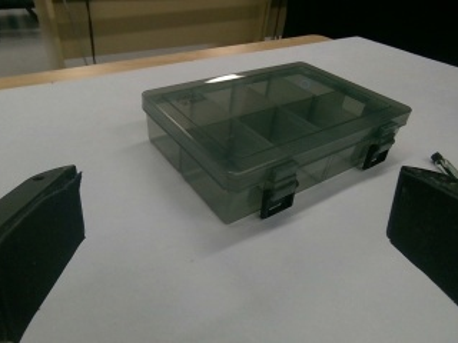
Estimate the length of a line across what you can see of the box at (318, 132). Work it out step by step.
Physical span ≈ 20.8 cm
Edge pixels: (168, 161), (407, 116)
Span in pixels = √((407 - 168)² + (161 - 116)²) = 243 px
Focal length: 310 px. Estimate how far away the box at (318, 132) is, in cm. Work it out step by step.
Distance from the camera = focal length · physical span / span in pixels = 310 · 20.8 / 243 = 26.5 cm
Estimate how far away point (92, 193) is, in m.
0.233
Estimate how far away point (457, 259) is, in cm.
7.2
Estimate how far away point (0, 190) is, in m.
0.231
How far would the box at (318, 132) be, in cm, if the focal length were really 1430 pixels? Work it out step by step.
Distance from the camera = focal length · physical span / span in pixels = 1430 · 20.8 / 243 = 122.4 cm
